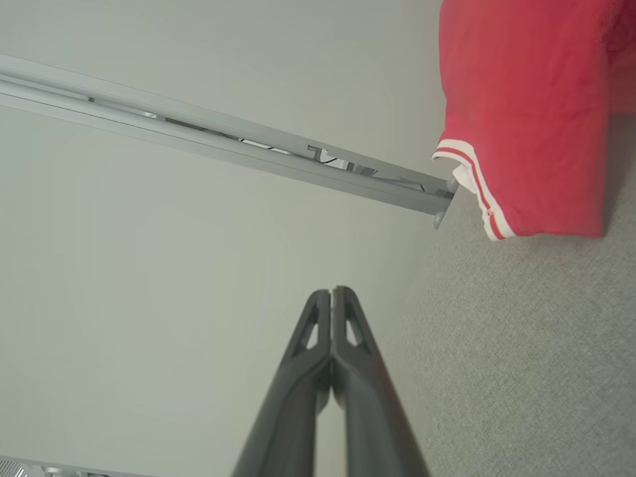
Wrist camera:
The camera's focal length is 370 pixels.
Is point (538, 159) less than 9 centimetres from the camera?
No

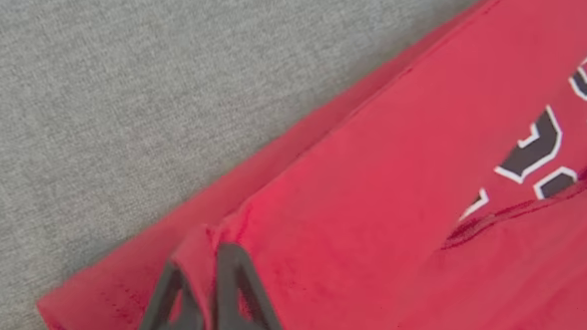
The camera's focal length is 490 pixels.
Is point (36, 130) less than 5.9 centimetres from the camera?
No

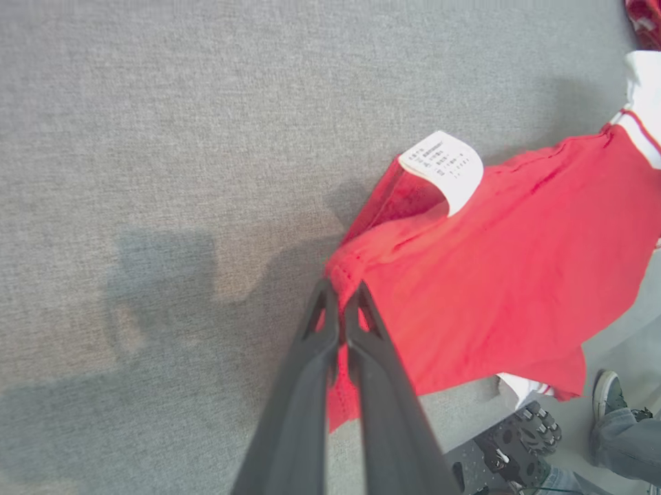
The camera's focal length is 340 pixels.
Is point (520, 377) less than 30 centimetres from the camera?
Yes

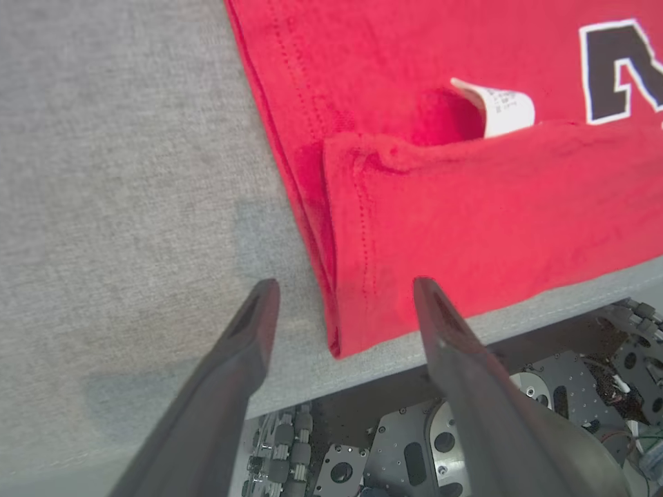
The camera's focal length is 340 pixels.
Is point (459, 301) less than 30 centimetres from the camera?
Yes

